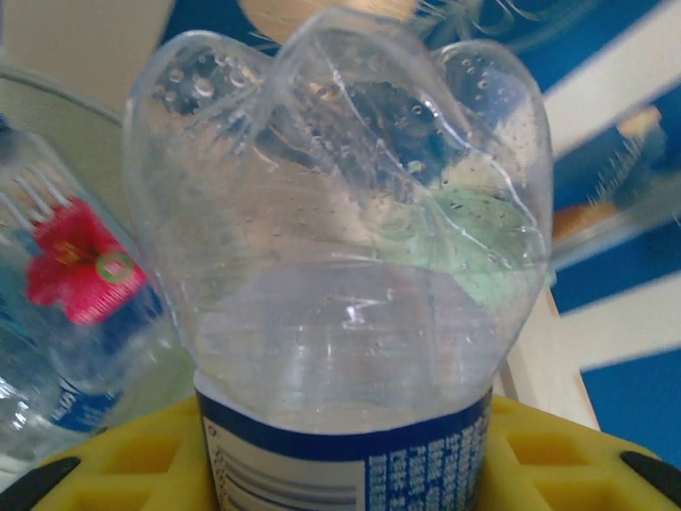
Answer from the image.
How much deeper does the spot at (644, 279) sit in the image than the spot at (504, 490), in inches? 27.4 inches
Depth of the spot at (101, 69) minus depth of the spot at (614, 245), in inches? -14.8 inches
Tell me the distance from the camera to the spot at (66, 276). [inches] 6.8 inches
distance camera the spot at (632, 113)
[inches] 22.2 inches
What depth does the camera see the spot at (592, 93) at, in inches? 20.7 inches
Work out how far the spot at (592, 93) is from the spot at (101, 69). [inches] 22.7 inches
